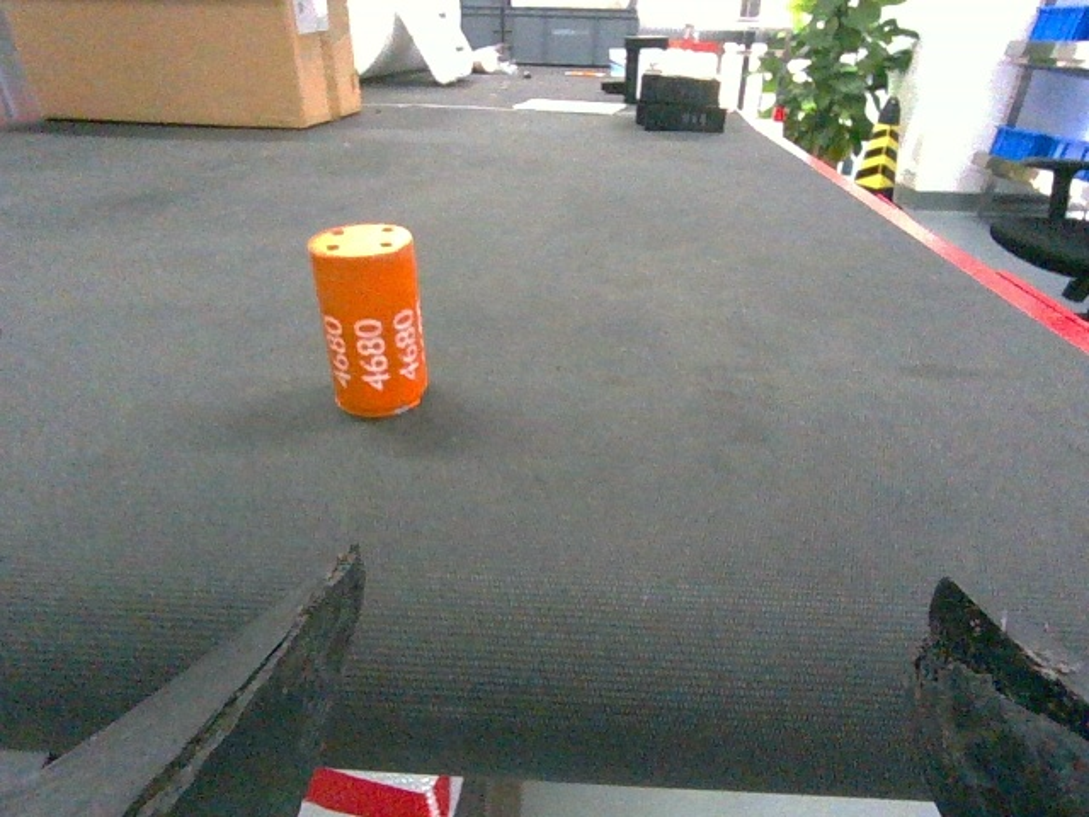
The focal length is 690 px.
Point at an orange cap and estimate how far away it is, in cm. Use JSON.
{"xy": [370, 317], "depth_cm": 30.0}
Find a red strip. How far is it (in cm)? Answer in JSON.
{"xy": [970, 262], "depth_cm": 58.2}
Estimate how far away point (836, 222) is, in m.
0.684
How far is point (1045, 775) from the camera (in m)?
0.072
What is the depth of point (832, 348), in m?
0.413
